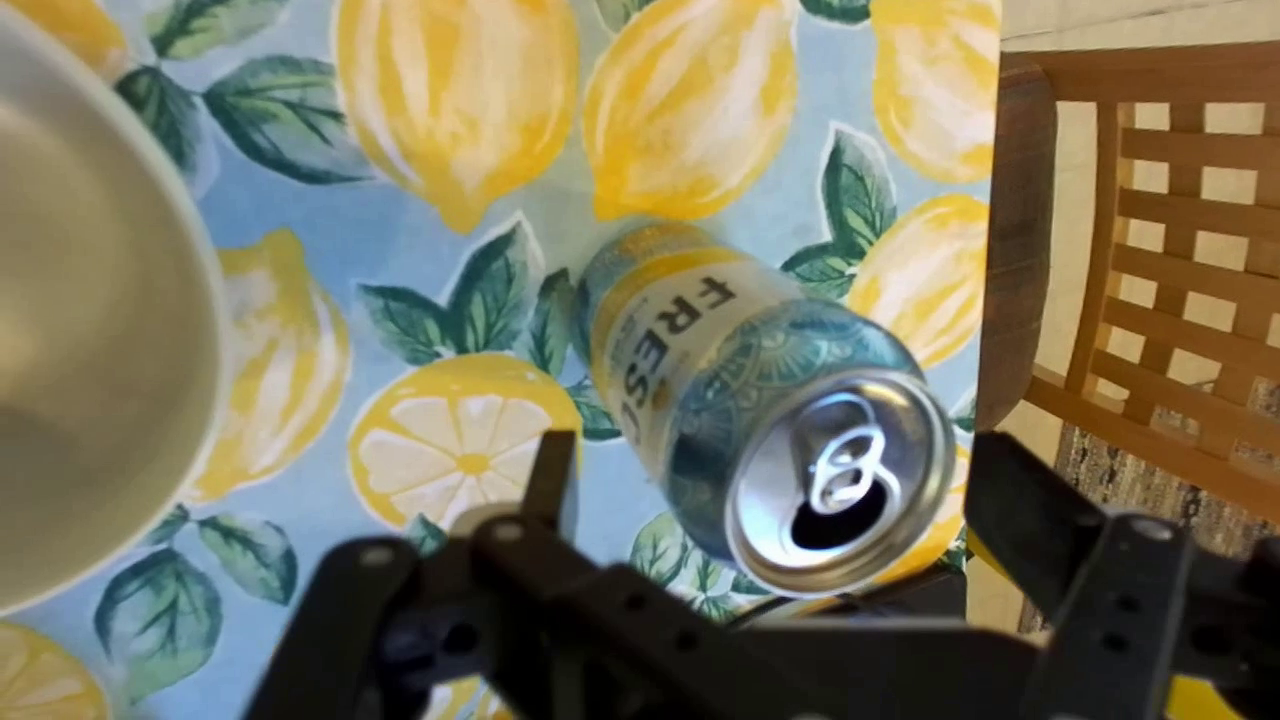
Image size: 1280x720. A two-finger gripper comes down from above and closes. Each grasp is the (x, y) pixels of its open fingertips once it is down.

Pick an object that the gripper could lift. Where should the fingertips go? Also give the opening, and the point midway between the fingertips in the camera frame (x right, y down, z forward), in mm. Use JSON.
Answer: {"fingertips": [[653, 551], [891, 297]], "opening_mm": 84, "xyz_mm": [31, 15, 177]}

